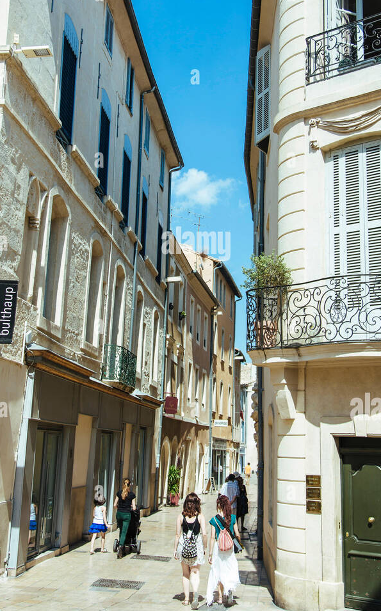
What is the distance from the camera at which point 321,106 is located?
10828mm

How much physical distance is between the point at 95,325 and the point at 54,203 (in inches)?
174

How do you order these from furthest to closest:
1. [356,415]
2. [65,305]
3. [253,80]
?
1. [253,80]
2. [65,305]
3. [356,415]

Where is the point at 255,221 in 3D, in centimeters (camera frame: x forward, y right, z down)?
(2277, 215, -279)

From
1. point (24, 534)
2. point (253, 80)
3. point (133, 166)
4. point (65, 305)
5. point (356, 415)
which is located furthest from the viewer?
point (133, 166)

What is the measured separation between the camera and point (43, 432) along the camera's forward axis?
1334 cm

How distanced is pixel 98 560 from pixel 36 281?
5.73m

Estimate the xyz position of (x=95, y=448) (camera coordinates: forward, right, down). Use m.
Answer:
(16.87, -2.29, 3.43)

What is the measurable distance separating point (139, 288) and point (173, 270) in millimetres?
7236

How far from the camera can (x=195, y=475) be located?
35711 mm

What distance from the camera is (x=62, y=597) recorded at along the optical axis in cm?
1055

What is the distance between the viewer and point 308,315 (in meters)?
10.1

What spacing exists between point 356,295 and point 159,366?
17495 millimetres

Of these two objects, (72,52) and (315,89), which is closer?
(315,89)

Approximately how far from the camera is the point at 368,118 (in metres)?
10.3

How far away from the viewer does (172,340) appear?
29526mm

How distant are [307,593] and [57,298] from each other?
766cm

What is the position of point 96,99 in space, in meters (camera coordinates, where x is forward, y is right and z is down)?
(17.42, -2.39, -5.23)

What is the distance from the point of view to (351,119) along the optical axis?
34.5ft

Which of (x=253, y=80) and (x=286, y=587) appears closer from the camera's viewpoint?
(x=286, y=587)

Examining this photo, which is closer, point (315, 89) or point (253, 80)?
point (315, 89)

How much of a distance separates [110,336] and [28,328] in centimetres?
705

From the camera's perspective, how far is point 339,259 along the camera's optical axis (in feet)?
34.5
